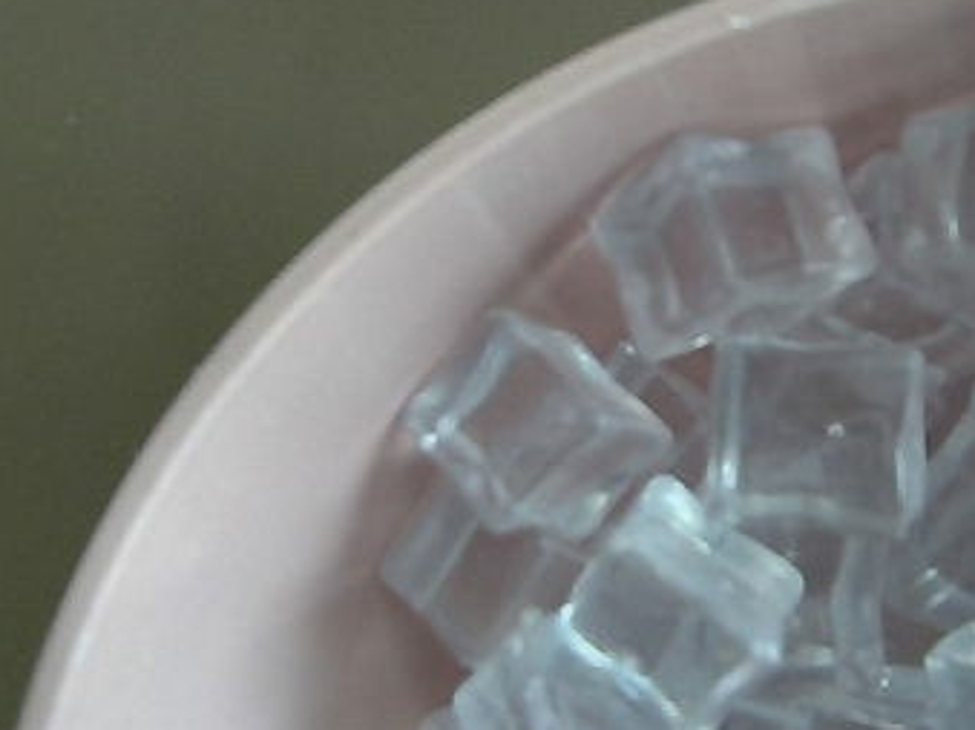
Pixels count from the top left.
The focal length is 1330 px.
If this photo were rotated 90 degrees clockwise, would the pink bowl @ (x=237, y=682) end up nearer the bottom or top? top
To drag the pink bowl @ (x=237, y=682) away from the centre of the photo, which way should it be pulled, right or left? left
